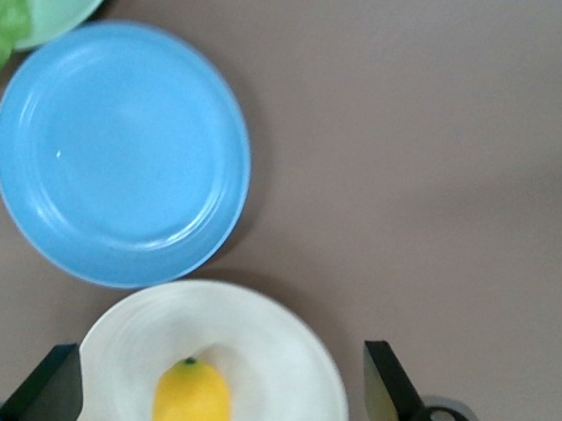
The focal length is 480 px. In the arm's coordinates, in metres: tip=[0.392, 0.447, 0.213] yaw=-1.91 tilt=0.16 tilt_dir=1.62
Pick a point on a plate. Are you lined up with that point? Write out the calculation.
Plate: pixel (282, 367)
Where the gripper would land: (278, 204)
Offset right in the image ~ 0.004 m
Offset up in the image ~ -0.132 m
Image right, in the arm's axes = (cos(yaw), sin(yaw)) = (cos(-1.91), sin(-1.91)) = (-0.333, -0.943)
Image up, in the arm's axes = (-sin(yaw), cos(yaw)) = (0.943, -0.333)
Move = offset right * image right + offset up * image up = 0.004 * (-0.333, -0.943) + (-0.132) * (0.943, -0.333) = (-0.126, 0.040) m
New position = tip + move = (0.392, 0.447) + (-0.126, 0.040) = (0.266, 0.487) m
Length of the move = sqrt((-0.126)**2 + 0.040**2) = 0.132 m
Lined up (within 0.02 m)? 0.132 >= 0.02, so no
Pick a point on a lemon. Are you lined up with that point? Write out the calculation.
Lemon: pixel (191, 416)
Where the gripper would land: (278, 204)
Offset right in the image ~ -0.058 m
Offset up in the image ~ -0.145 m
Image right, in the arm's axes = (cos(yaw), sin(yaw)) = (cos(-1.91), sin(-1.91)) = (-0.333, -0.943)
Image up, in the arm's axes = (-sin(yaw), cos(yaw)) = (0.943, -0.333)
Move = offset right * image right + offset up * image up = -0.058 * (-0.333, -0.943) + (-0.145) * (0.943, -0.333) = (-0.117, 0.103) m
New position = tip + move = (0.392, 0.447) + (-0.117, 0.103) = (0.275, 0.550) m
Length of the move = sqrt((-0.117)**2 + 0.103**2) = 0.156 m
Lined up (within 0.02 m)? 0.156 >= 0.02, so no
